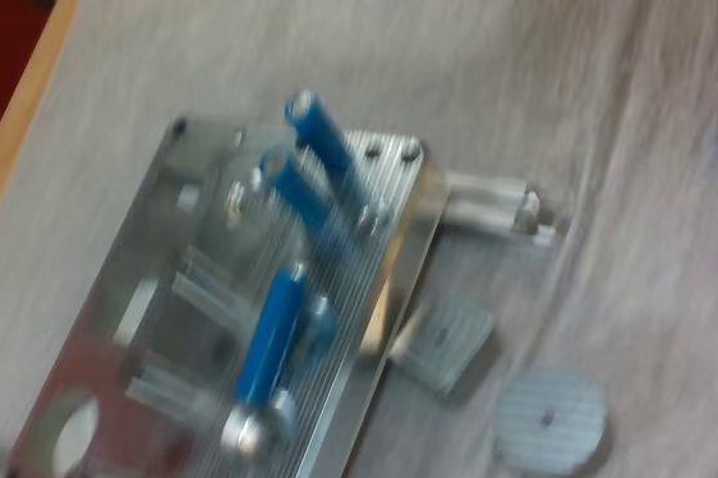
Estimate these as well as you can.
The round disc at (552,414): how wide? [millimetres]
48 mm
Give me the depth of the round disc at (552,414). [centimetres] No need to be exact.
35 cm
